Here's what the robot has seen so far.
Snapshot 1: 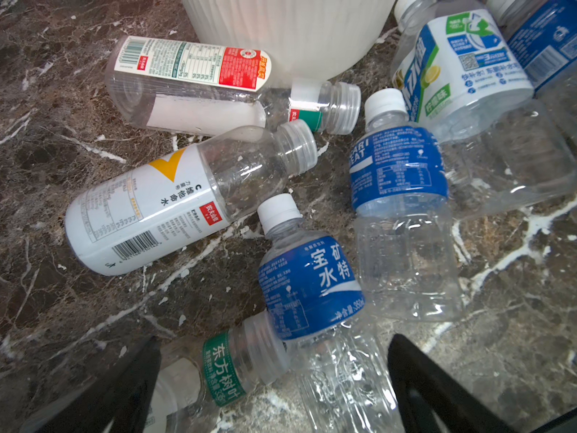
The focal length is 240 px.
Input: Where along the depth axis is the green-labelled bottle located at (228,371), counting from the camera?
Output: 0.152 m
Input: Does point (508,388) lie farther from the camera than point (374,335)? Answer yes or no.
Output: yes
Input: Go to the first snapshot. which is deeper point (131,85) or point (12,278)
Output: point (12,278)
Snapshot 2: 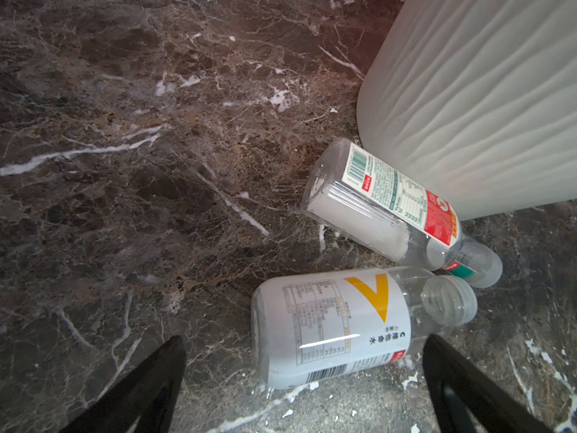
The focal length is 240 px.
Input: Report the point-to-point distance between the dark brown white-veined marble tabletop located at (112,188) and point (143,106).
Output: 0.079 m
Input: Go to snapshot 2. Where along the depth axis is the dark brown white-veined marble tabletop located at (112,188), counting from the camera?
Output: 0.213 m
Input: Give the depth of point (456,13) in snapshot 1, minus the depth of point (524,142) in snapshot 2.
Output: 0.049 m
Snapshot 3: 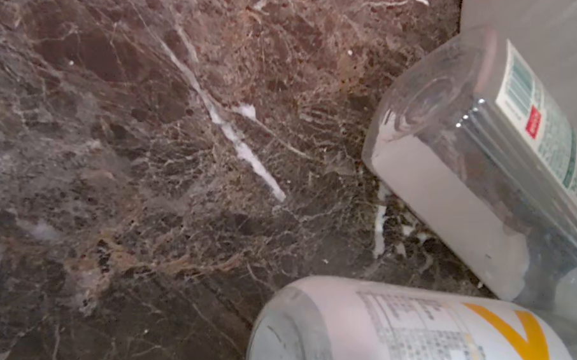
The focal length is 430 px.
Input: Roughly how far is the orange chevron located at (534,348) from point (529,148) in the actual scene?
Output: 0.067 m
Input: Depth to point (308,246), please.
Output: 0.196 m
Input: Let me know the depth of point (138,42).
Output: 0.188 m
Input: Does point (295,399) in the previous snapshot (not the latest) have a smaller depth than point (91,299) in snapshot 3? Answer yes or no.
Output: no
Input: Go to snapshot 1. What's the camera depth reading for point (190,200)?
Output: 0.161 m
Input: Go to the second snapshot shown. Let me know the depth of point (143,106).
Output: 0.234 m
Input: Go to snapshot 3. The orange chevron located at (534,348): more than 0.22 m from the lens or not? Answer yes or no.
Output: no
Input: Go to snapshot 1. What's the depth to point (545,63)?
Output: 0.209 m
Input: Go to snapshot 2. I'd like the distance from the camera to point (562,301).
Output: 0.282 m
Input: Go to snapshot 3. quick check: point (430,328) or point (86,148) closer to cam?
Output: point (430,328)
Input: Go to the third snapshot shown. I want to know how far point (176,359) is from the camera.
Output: 0.157 m
